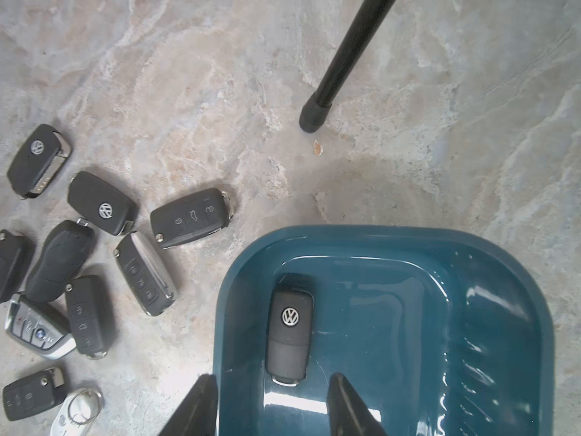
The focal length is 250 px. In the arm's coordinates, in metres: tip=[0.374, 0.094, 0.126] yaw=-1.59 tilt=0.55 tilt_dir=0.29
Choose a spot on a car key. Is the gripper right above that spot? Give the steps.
Car key: at (290, 333)
Spot straight below the gripper: (294, 320)
Gap right in the image ≈ -0.003 m
Gap up in the image ≈ -0.009 m
Image right, in the arm's axes = (cos(yaw), sin(yaw)) = (cos(-1.59), sin(-1.59)) = (-0.019, -1.000)
Image up, in the arm's axes = (-sin(yaw), cos(yaw)) = (1.000, -0.019)
Move = gap right × image right + gap up × image up = -0.003 × (-0.019, -1.000) + (-0.009) × (1.000, -0.019) = (-0.009, 0.003) m
Target = tip + move = (0.374, 0.094) + (-0.009, 0.003) = (0.365, 0.097) m
Length of the move = √((-0.009)² + 0.003²) = 0.009 m
Lined up (within 0.02 m)? 0.009 < 0.02, so yes
